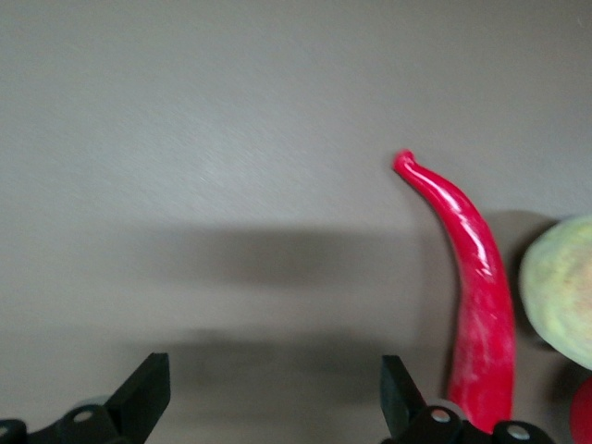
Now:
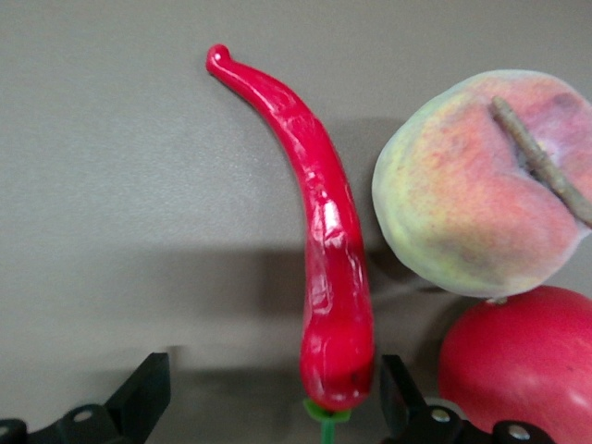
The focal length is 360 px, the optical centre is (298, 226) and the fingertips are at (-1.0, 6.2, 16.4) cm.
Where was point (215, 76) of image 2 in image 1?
[399, 173]
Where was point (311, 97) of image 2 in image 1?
[470, 190]
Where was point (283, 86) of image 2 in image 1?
[459, 191]
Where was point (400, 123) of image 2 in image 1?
[542, 218]
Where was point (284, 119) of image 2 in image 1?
[460, 219]
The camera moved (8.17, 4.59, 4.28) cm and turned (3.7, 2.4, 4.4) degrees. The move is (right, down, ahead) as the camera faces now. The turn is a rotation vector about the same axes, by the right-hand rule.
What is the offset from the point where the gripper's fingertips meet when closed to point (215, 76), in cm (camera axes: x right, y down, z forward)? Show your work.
Match in image 1: (399, 173)
Lens distortion: small
With the camera's turn undone = (399, 173) rotated by (-3.7, -2.4, -4.4) degrees = (379, 190)
Parallax in x = 379 − 215 = 164 px
Pixels from centre = 379 − 298 = 81 px
Depth = (focal length × move right − pixels from centre × move ahead) / parallax = (360 × 8.17 − 81 × 4.28) / 164 = (2941.2 − 346.68) / 164 = 2594.52 / 164 = 15.8 cm
Right of the camera = (x − centre x) × depth / focal length = (215 − 298) × 15.8 / 360 = -3.6 cm
Down from the camera = (y − centre y) × depth / focal length = (76 − 226) × 15.8 / 360 = -6.6 cm
From the fingertips = (right, down, depth) − fingertips = (-3.6, -6.6, 15.8) − (-1.0, 6.2, 16.4) = (-2.6, -12.8, -0.6) cm
If I closed now, would that point be between the fingertips? no
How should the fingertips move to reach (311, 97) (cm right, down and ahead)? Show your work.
Match in image 1: (470, 190)
Lens distortion: small
With the camera's turn undone = (470, 190) rotated by (-3.7, -2.4, -4.4) degrees = (449, 202)
Parallax in x = 449 − 311 = 138 px
Pixels from centre = 449 − 298 = 151 px
Depth = (focal length × move right − pixels from centre × move ahead) / parallax = (360 × 8.17 − 151 × 4.28) / 138 = (2941.2 − 646.28) / 138 = 2294.92 / 138 = 16.6 cm
Right of the camera = (x − centre x) × depth / focal length = (311 − 298) × 16.6 / 360 = 0.6 cm
Down from the camera = (y − centre y) × depth / focal length = (97 − 226) × 16.6 / 360 = -5.9 cm
From the fingertips = (right, down, depth) − fingertips = (0.6, -5.9, 16.6) − (-1.0, 6.2, 16.4) = (1.6, -12.1, 0.2) cm
If I closed now, would that point be between the fingertips? no
